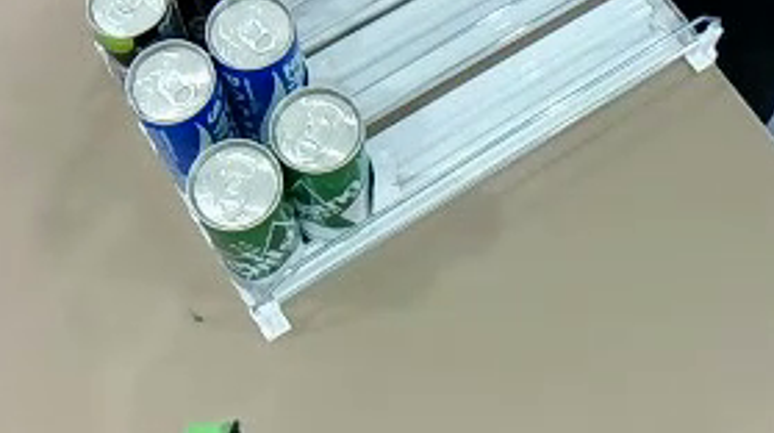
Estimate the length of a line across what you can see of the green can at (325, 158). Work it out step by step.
Real size ≈ 4.5 cm
Endpoints: (286, 173), (364, 144)
Size in the image = sqrt((364 - 286)^2 + (173 - 144)^2) = 83 px
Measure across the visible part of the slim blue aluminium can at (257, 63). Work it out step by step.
Real size ≈ 4.7 cm
Endpoints: (220, 76), (298, 49)
Size in the image = sqrt((298 - 220)^2 + (76 - 49)^2) = 83 px
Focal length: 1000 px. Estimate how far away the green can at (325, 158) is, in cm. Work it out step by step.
Distance from the camera = focal length * real size / size in the image = 1000 * 4.5 / 83 = 54.2 cm
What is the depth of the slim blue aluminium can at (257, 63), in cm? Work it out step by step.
Distance from the camera = focal length * real size / size in the image = 1000 * 4.7 / 83 = 56.6 cm
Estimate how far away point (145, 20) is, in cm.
56.5
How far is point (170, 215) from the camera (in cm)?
65.4
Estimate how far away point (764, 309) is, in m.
0.666
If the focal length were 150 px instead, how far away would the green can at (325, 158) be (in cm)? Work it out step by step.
Distance from the camera = focal length * real size / size in the image = 150 * 4.5 / 83 = 8.1 cm
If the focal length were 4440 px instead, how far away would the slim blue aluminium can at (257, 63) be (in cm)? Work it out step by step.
Distance from the camera = focal length * real size / size in the image = 4440 * 4.7 / 83 = 251.4 cm
